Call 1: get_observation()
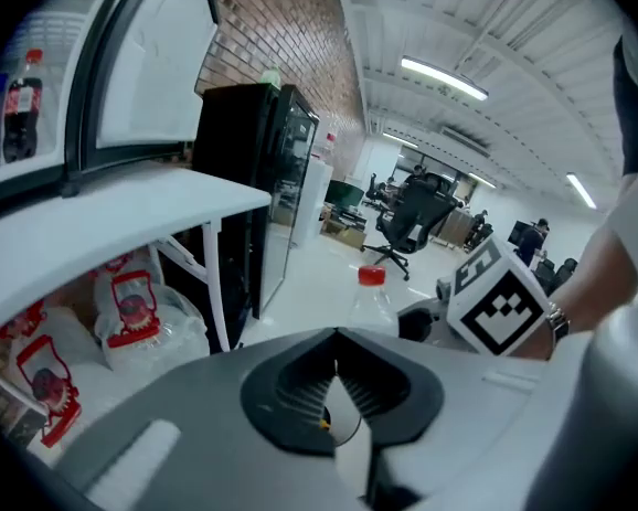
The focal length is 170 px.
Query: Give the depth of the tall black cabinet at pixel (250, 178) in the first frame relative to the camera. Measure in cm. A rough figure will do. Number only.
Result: 54
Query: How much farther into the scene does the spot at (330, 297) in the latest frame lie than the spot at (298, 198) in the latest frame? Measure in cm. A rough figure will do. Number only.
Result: 33
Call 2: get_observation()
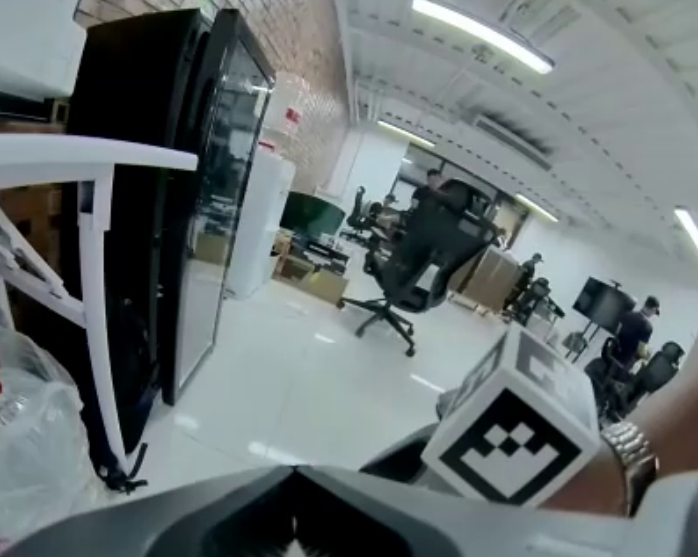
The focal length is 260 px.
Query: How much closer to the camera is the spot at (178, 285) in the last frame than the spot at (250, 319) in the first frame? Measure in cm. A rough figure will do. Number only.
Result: 31
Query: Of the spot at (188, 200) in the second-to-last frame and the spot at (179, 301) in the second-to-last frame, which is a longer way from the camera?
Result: spot at (179, 301) in the second-to-last frame
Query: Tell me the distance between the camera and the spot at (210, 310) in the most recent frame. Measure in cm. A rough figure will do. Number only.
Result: 84
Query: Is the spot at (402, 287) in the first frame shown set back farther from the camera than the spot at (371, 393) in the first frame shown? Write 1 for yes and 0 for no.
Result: 1
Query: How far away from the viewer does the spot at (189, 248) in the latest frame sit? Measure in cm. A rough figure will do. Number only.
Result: 55
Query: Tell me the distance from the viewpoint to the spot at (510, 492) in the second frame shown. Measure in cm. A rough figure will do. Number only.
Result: 10
